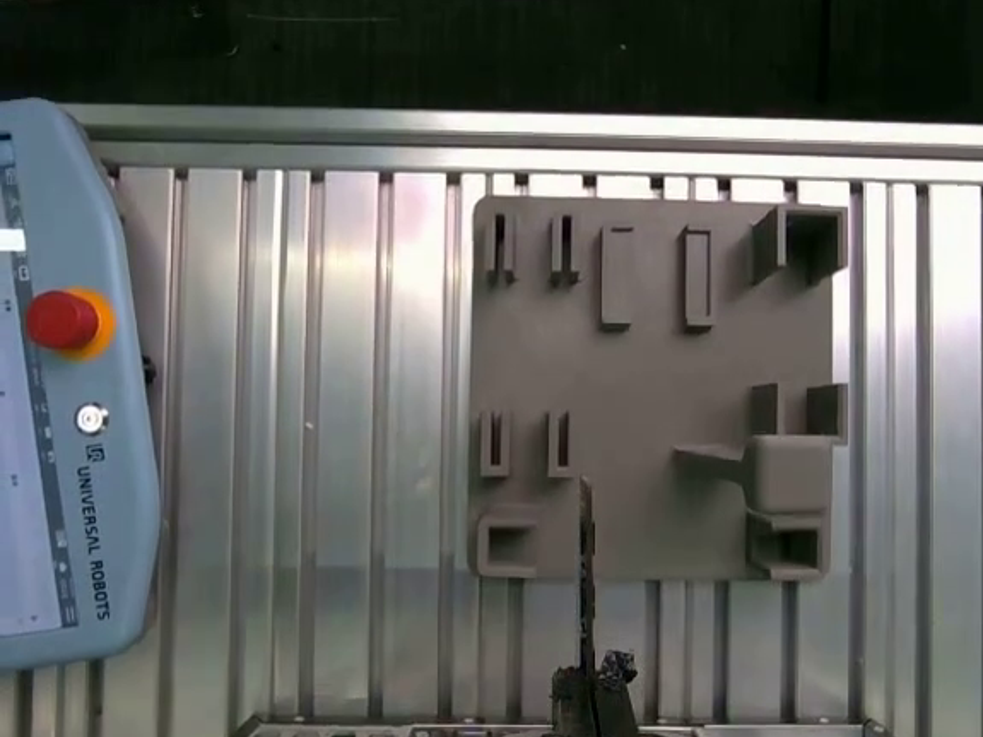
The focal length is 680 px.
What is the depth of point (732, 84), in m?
1.222
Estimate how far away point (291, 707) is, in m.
0.383
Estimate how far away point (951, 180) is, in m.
0.400
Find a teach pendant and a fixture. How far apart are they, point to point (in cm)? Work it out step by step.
Teach pendant: at (70, 371), depth ≈ 34.7 cm
Fixture: at (652, 390), depth ≈ 38.6 cm
Difference across the image ≈ 30.6 cm
Depth difference = 38.6 - 34.7 = 3.9 cm
Straight-line distance = √(difference across the image² + depth difference²) = √(30.6² + 3.9²) = 30.8 cm
